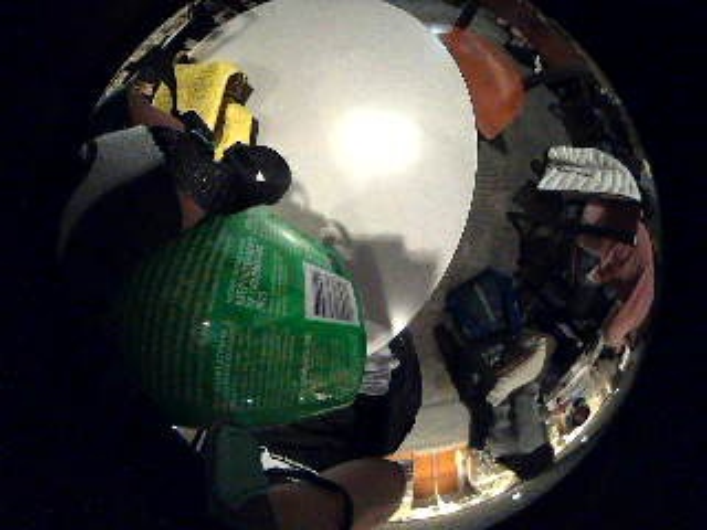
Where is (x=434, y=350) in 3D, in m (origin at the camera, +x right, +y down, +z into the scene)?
(0.546, 0.701, 1.084)

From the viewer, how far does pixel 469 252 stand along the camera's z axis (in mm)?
860

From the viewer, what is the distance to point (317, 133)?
13.6 cm

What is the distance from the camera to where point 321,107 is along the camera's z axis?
0.126 m

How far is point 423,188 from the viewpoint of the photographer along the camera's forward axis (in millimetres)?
139

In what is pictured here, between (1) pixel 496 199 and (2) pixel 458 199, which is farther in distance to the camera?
(1) pixel 496 199

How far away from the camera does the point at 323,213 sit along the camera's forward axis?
6.25 inches

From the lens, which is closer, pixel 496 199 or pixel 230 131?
pixel 230 131

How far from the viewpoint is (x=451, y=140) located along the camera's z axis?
0.121m

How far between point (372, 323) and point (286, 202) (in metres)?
0.163

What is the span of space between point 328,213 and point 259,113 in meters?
0.142

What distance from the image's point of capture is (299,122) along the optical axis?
0.133m

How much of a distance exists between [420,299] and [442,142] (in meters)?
0.154

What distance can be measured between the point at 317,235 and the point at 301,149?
0.283 ft

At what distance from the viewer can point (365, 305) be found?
0.183 meters

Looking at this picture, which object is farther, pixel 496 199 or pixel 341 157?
pixel 496 199

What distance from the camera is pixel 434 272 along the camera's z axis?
0.160m

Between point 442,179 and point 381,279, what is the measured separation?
111 mm

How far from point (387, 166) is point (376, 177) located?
0.045 ft

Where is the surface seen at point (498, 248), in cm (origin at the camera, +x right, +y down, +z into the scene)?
(82.3, -3.6, 83.3)

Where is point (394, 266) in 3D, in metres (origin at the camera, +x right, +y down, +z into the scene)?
(0.034, 0.011, 0.165)
